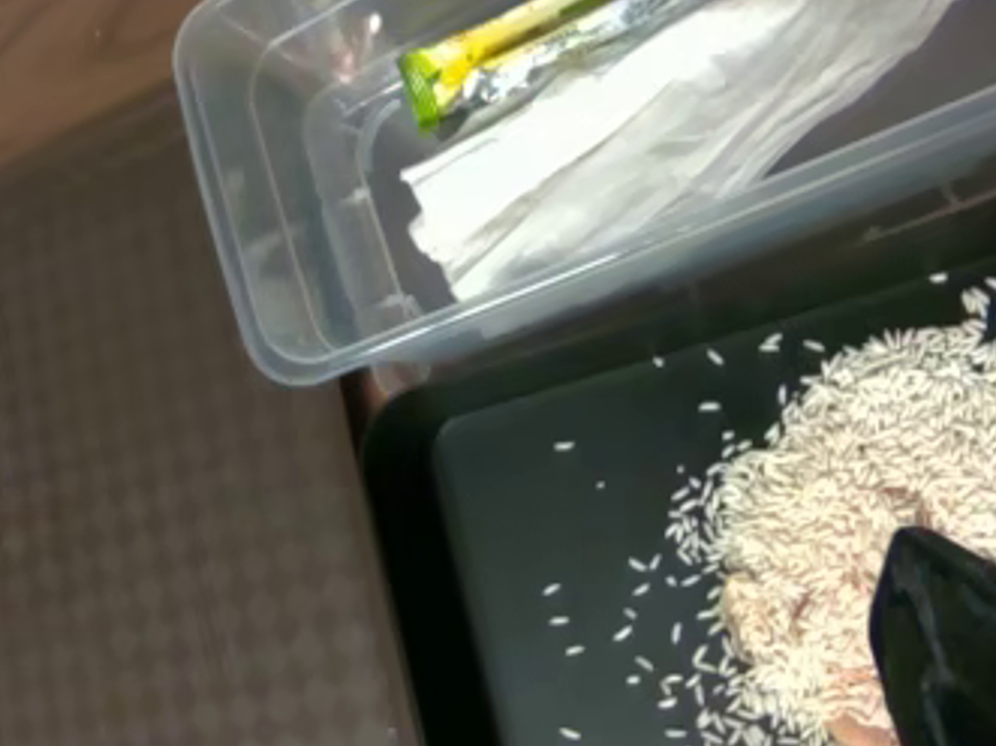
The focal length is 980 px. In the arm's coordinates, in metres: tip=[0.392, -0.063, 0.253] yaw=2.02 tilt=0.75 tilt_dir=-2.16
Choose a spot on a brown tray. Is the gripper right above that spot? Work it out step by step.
Brown tray: at (170, 666)
Spot straight below the gripper: (717, 504)
Gap right in the image ≈ -0.216 m
Gap up in the image ≈ -0.071 m
Image right, in the arm's axes = (cos(yaw), sin(yaw)) = (cos(2.02), sin(2.02)) = (-0.434, 0.901)
Image up, in the arm's axes = (-sin(yaw), cos(yaw)) = (-0.901, -0.434)
Move = gap right × image right + gap up × image up = -0.216 × (-0.434, 0.901) + (-0.071) × (-0.901, -0.434) = (0.158, -0.164) m
Goal = tip + move = (0.392, -0.063) + (0.158, -0.164) = (0.550, -0.227) m
Distance to move = √(0.158² + (-0.164)²) = 0.228 m
Lined up (within 0.02 m)? 0.228 ≥ 0.02, so no
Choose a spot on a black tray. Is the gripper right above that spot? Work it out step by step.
Black tray: at (498, 524)
Spot straight below the gripper: (717, 504)
Gap right in the image ≈ -0.077 m
Gap up in the image ≈ -0.010 m
Image right, in the arm's axes = (cos(yaw), sin(yaw)) = (cos(2.02), sin(2.02)) = (-0.434, 0.901)
Image up, in the arm's axes = (-sin(yaw), cos(yaw)) = (-0.901, -0.434)
Move = gap right × image right + gap up × image up = -0.077 × (-0.434, 0.901) + (-0.010) × (-0.901, -0.434) = (0.042, -0.065) m
Goal = tip + move = (0.392, -0.063) + (0.042, -0.065) = (0.434, -0.128) m
Distance to move = √(0.042² + (-0.065)²) = 0.077 m
Lined up (within 0.02 m)? 0.077 ≥ 0.02, so no
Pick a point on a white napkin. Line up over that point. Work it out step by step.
White napkin: at (651, 133)
Spot straight below the gripper: (717, 504)
Gap right in the image ≈ -0.013 m
Gap up in the image ≈ 0.126 m
Image right, in the arm's axes = (cos(yaw), sin(yaw)) = (cos(2.02), sin(2.02)) = (-0.434, 0.901)
Image up, in the arm's axes = (-sin(yaw), cos(yaw)) = (-0.901, -0.434)
Move = gap right × image right + gap up × image up = -0.013 × (-0.434, 0.901) + 0.126 × (-0.901, -0.434) = (-0.108, -0.066) m
Goal = tip + move = (0.392, -0.063) + (-0.108, -0.066) = (0.284, -0.129) m
Distance to move = √((-0.108)² + (-0.066)²) = 0.127 m
Already lined up (within 0.02 m)? 0.127 ≥ 0.02, so no
